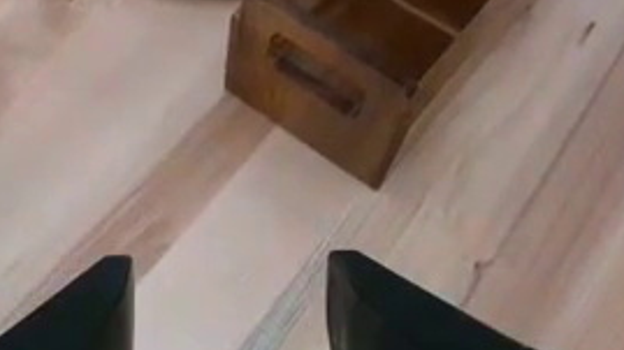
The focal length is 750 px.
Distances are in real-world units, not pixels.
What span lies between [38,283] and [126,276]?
0.633ft

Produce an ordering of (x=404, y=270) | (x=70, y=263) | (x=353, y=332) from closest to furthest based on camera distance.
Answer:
(x=353, y=332) < (x=70, y=263) < (x=404, y=270)

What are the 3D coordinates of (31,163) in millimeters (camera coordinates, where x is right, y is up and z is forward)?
(-114, 5, 292)

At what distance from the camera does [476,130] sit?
33.2 centimetres

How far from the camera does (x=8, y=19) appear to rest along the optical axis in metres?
0.323

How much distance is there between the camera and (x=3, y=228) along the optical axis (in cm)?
27.7

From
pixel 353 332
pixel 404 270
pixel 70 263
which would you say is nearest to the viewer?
pixel 353 332

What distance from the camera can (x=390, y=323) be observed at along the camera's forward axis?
0.279ft

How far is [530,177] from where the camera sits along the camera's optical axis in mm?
325

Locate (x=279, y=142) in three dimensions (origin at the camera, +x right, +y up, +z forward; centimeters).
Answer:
(-1.5, 1.4, 31.5)

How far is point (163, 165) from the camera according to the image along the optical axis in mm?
301

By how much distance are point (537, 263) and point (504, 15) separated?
0.312 feet

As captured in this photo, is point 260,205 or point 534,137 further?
point 534,137

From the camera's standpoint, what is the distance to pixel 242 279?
28.4 cm

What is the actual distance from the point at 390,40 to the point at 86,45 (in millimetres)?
134

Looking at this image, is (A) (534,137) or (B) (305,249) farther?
(A) (534,137)

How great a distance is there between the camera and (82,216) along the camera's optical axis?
0.285m

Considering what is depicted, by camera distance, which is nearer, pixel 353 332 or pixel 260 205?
pixel 353 332

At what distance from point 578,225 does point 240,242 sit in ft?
0.435

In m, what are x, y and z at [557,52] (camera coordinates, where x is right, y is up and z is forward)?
(0.106, 0.055, 0.358)

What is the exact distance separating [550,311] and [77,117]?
199 mm

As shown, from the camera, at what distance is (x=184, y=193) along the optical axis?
0.974 ft

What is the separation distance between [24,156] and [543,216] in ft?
0.684
